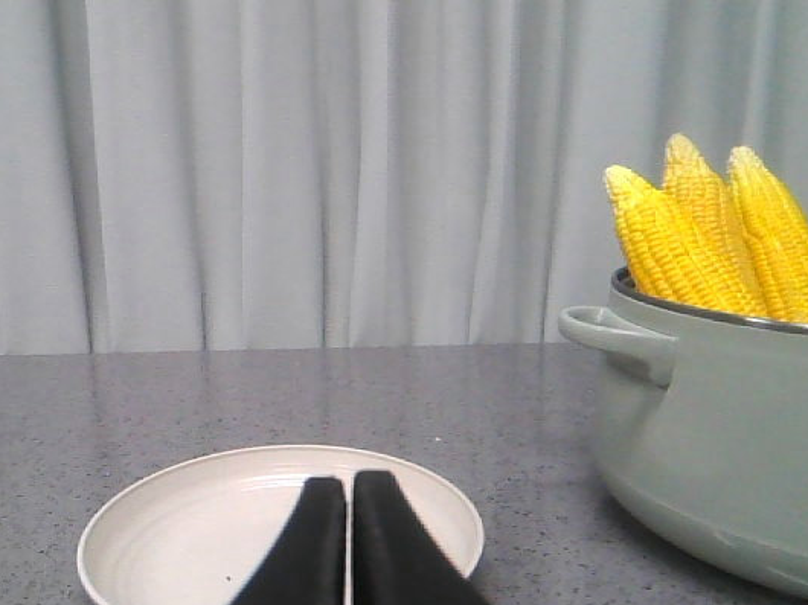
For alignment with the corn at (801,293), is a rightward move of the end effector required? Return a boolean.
true
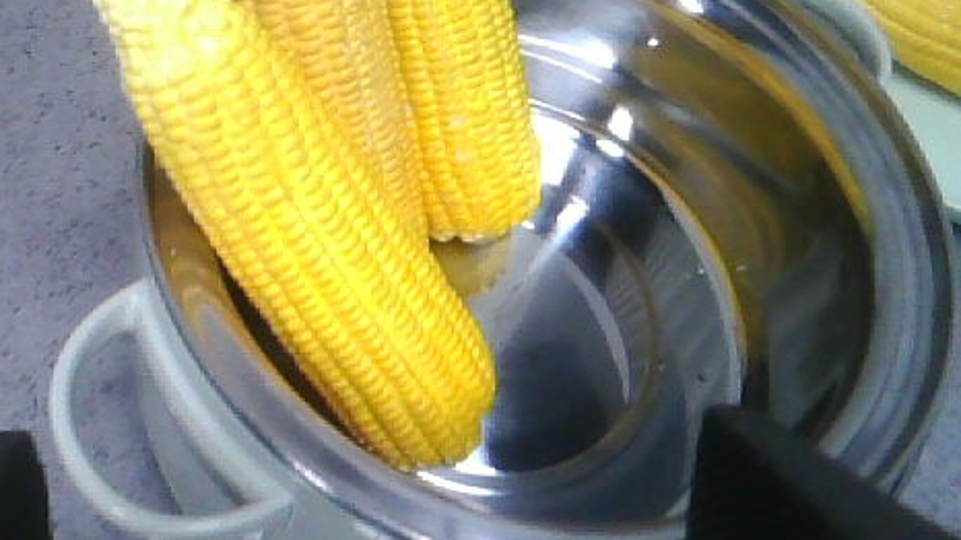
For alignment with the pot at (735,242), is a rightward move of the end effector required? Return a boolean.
true
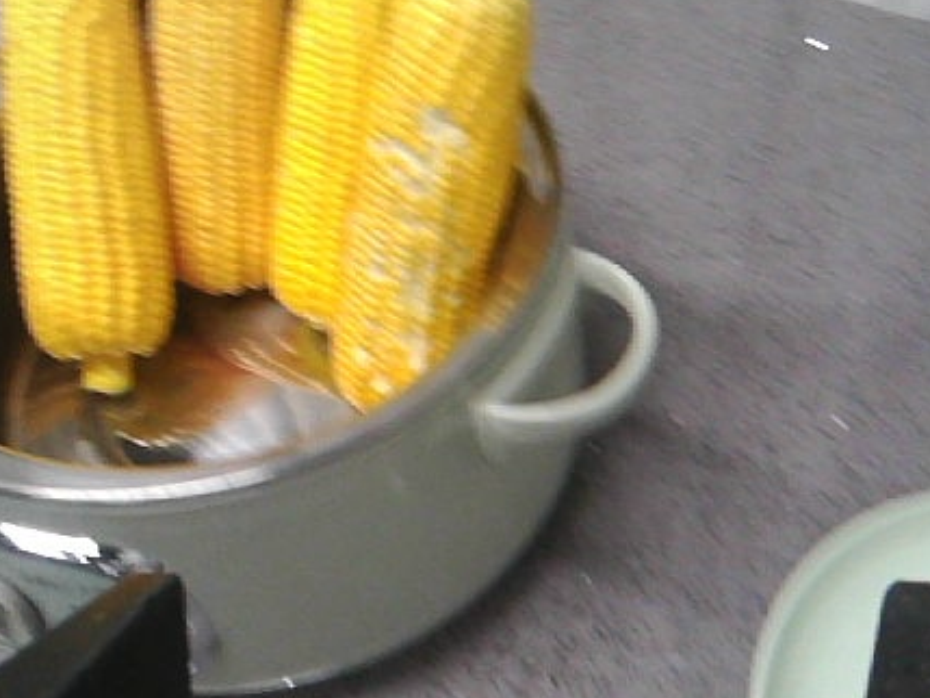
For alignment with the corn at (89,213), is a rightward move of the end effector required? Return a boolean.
false
